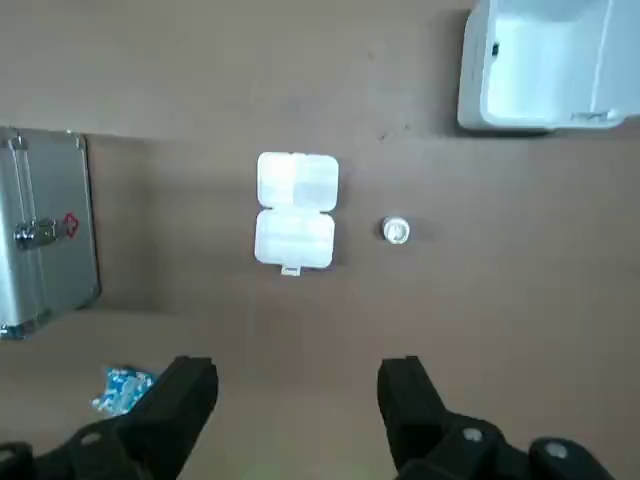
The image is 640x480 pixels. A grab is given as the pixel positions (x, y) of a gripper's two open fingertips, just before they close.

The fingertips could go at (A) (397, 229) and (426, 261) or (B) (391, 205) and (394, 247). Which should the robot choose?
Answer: B

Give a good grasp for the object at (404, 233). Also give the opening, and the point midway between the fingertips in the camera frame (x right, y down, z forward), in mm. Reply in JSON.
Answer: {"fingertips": [[377, 236], [411, 217]], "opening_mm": 52, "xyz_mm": [98, -23, 533]}

